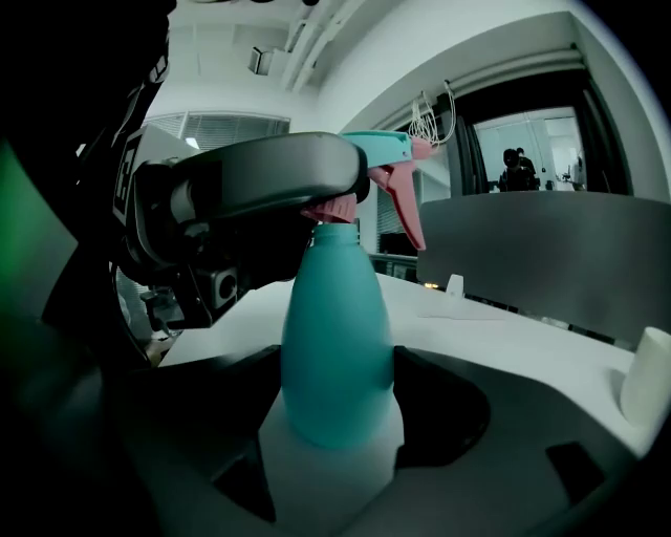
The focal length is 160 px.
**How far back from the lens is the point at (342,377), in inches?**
About 2.5 inches

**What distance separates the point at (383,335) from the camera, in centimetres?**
About 7.3 centimetres

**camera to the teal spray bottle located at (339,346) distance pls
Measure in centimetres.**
About 6.5 centimetres

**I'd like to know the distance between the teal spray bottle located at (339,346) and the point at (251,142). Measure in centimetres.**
About 9.4 centimetres

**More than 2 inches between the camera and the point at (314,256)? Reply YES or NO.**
YES

